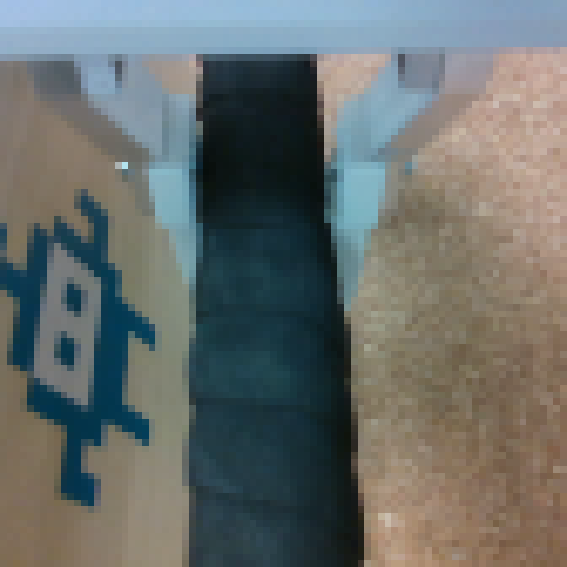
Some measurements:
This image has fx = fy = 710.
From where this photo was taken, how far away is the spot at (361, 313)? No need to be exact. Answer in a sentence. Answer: The z-distance from the camera to the spot at (361, 313) is 12 inches.
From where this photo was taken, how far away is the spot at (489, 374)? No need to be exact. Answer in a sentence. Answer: The z-distance from the camera to the spot at (489, 374) is 11 inches.
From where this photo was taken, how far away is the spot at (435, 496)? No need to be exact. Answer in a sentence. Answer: The z-distance from the camera to the spot at (435, 496) is 10 inches.
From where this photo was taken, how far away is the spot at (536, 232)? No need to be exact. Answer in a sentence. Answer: The z-distance from the camera to the spot at (536, 232) is 12 inches.
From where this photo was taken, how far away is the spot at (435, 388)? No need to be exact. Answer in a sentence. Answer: The z-distance from the camera to the spot at (435, 388) is 11 inches.
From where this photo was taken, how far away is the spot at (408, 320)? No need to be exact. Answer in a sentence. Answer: The z-distance from the camera to the spot at (408, 320) is 12 inches.
